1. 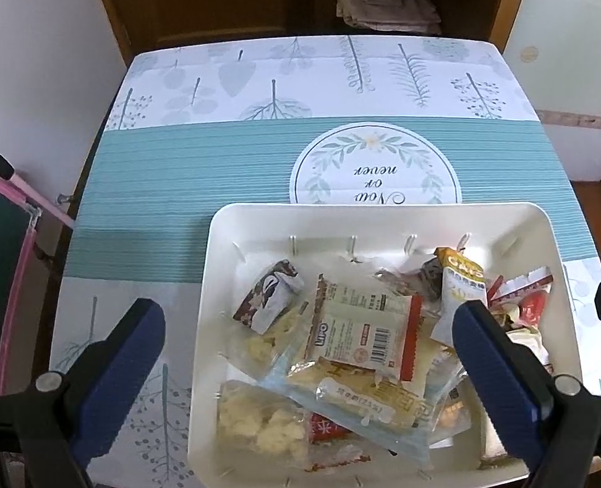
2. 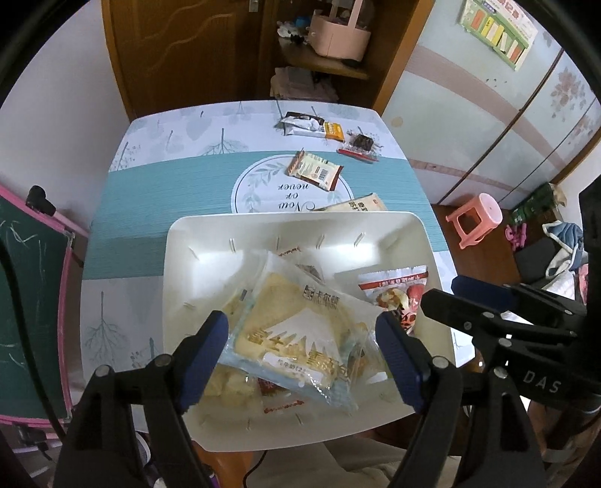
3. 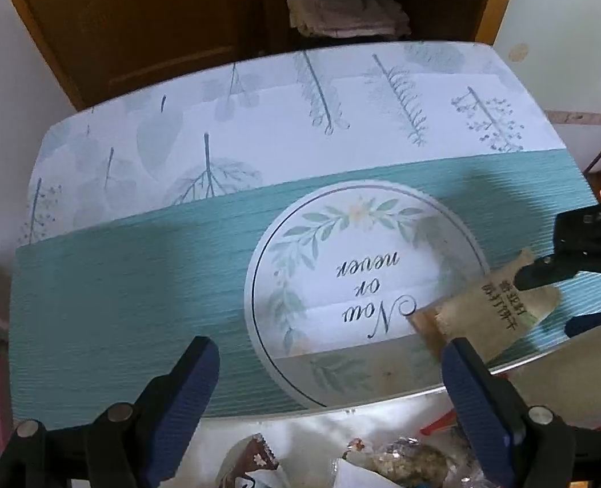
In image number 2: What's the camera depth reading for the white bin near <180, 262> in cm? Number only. 24.6
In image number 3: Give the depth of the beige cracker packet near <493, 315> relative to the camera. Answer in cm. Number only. 23.9
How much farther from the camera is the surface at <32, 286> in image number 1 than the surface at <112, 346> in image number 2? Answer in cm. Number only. 73.0
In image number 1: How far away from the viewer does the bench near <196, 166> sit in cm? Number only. 45.7
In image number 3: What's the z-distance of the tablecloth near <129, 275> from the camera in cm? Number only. 29.0
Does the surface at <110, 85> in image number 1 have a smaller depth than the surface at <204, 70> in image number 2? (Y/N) N
